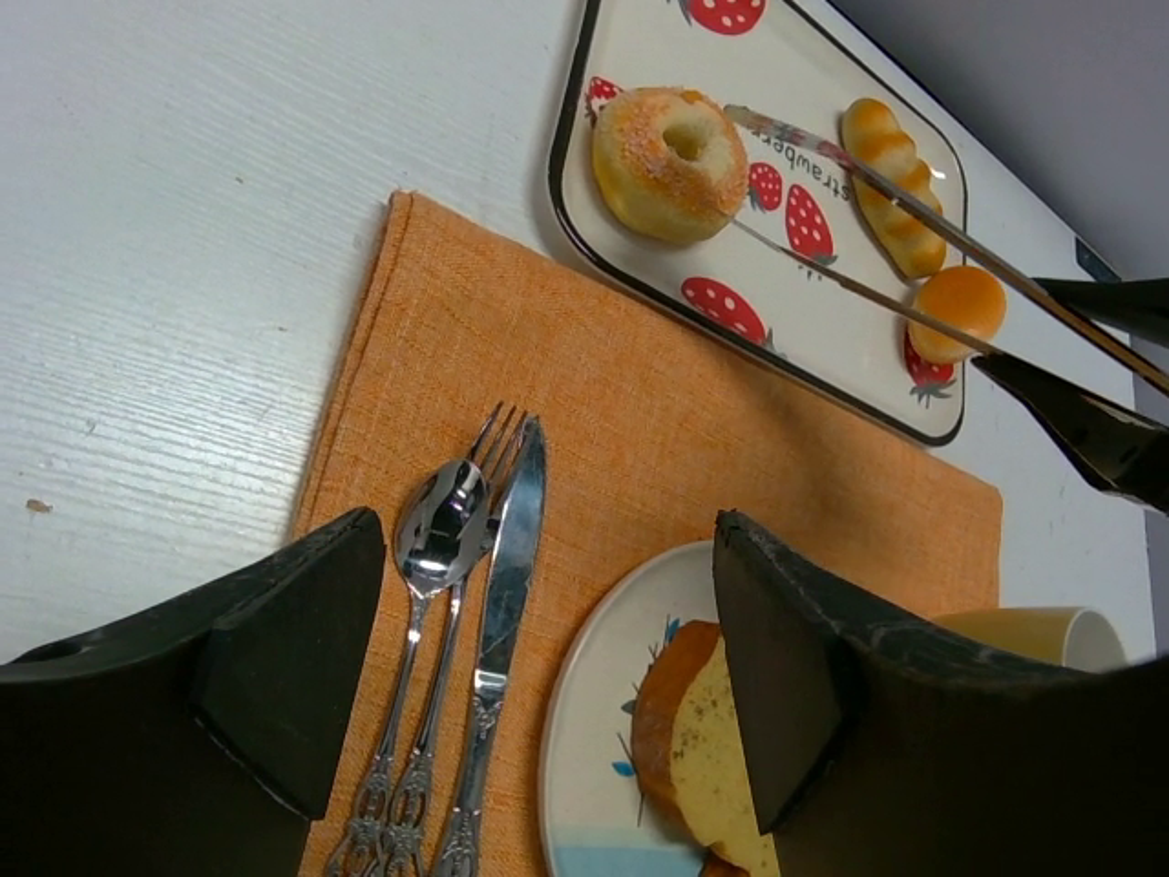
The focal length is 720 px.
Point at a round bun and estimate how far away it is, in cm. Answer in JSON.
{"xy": [667, 150], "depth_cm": 35.6}
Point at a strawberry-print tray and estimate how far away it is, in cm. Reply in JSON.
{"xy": [757, 53], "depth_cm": 47.0}
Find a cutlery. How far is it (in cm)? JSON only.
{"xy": [521, 510], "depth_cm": 31.2}
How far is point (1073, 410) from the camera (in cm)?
27.2
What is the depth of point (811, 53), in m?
0.500
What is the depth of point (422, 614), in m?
0.280
